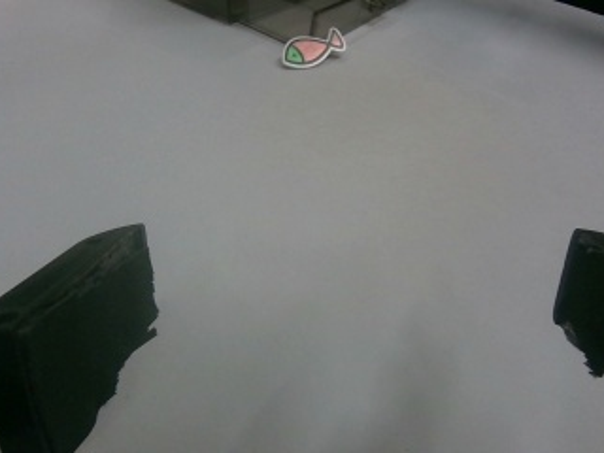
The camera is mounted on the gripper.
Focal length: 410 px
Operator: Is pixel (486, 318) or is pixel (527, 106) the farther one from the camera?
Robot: pixel (527, 106)
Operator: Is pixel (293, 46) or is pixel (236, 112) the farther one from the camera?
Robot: pixel (293, 46)
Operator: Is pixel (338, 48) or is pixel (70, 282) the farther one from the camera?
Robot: pixel (338, 48)
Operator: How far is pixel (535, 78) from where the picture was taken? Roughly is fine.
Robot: 338 millimetres
